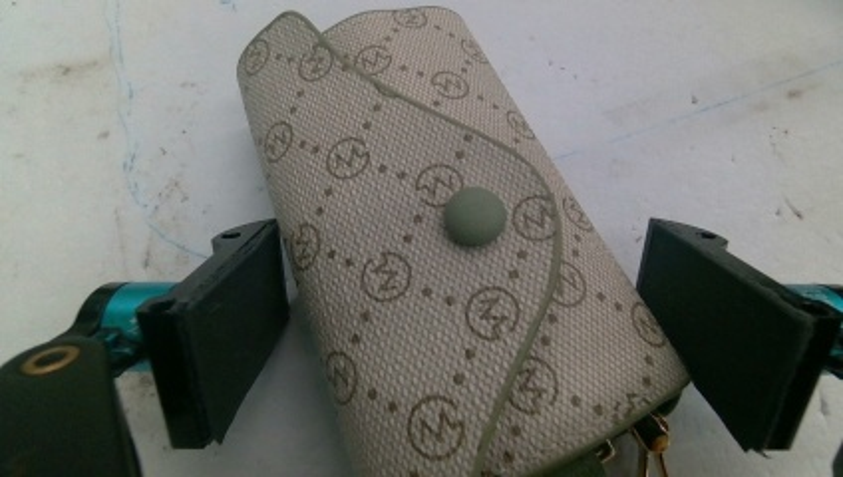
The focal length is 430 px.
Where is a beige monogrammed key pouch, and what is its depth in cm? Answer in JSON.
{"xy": [500, 356], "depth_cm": 6.4}
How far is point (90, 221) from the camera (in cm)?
10.6
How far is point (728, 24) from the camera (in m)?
0.138
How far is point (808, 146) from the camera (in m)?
0.119
